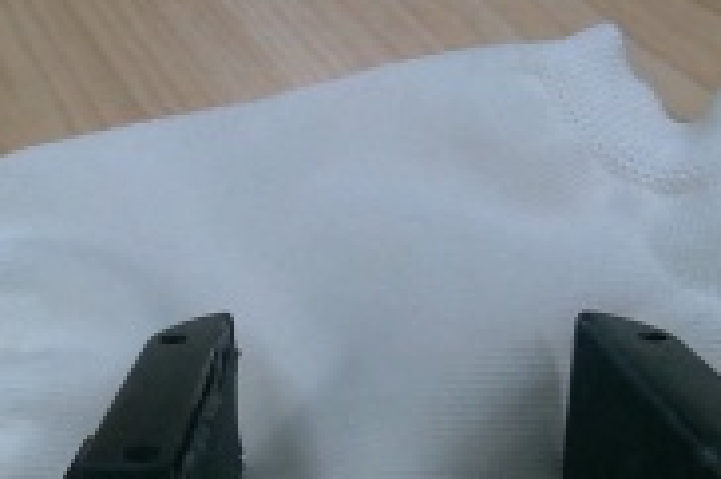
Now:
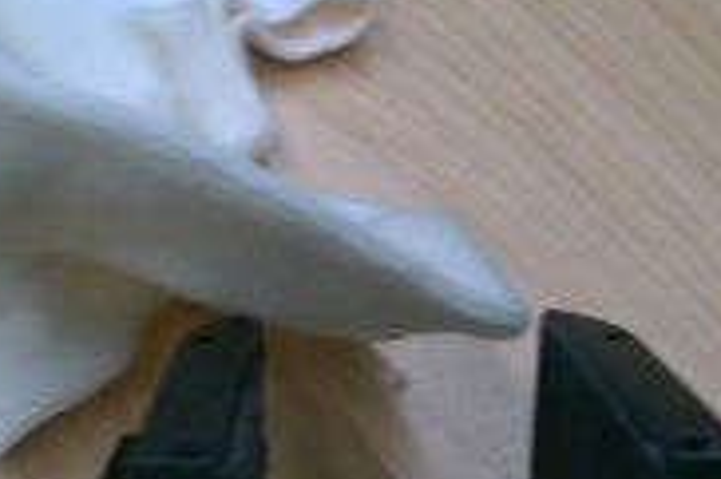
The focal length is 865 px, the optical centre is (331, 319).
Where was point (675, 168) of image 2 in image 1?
out of view
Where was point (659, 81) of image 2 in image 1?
out of view
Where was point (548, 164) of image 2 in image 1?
out of view
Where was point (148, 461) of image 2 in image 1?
on the gripper
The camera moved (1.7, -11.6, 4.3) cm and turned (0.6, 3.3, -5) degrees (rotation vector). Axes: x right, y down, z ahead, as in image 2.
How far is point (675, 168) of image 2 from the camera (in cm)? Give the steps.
In image 1: out of view, so can't triangulate
Depth by eye: about 16.5 cm
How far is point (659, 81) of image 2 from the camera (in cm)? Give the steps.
In image 1: out of view, so can't triangulate
Depth by eye: about 17.5 cm
